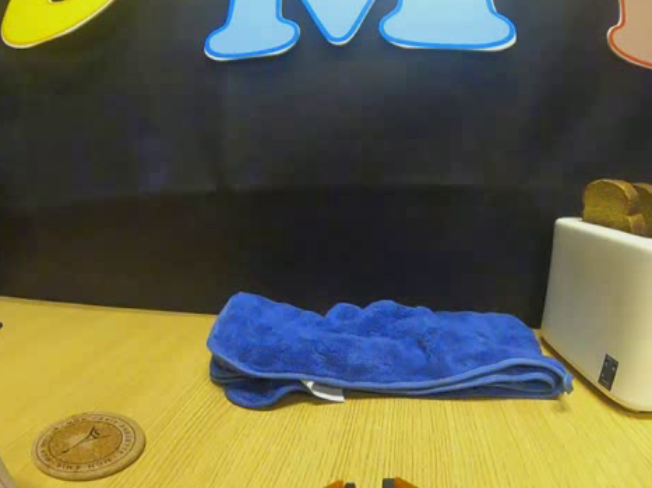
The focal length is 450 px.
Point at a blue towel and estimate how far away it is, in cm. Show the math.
Position in the image: (383, 349)
Edge pixels: (211, 350), (539, 350)
Span in pixels = 539 - 211 = 328 px
Actual span ~ 31.3 cm
Depth = focal length * actual span / span in pixels = 450 * 31.3 / 328 = 42.9 cm
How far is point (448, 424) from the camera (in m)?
0.333
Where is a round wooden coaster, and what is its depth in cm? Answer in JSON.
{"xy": [91, 442], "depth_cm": 26.8}
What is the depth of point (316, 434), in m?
0.319
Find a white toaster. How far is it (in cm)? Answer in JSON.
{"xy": [644, 293], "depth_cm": 31.2}
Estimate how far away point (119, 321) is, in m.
0.553
